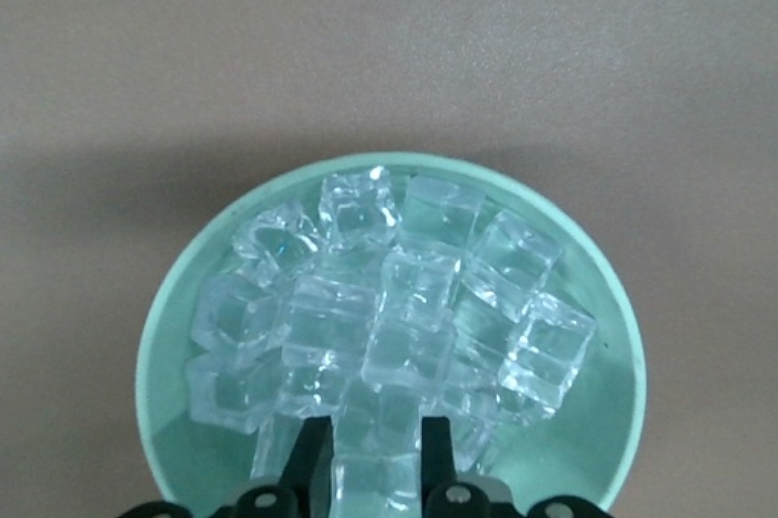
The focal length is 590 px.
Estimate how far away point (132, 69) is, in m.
0.19
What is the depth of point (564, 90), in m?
0.19
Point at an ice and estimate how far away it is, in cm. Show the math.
Location: (358, 210)
Edge pixels: (320, 216), (395, 203)
Size in pixels = √((395 - 320)² + (216 - 203)²) = 76 px
Real size ≈ 2.1 cm
Distance = focal length × real size / size in pixels = 590 × 2.1 / 76 = 16.3 cm
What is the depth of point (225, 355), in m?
0.17
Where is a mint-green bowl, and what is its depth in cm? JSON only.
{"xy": [580, 453], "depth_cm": 17.1}
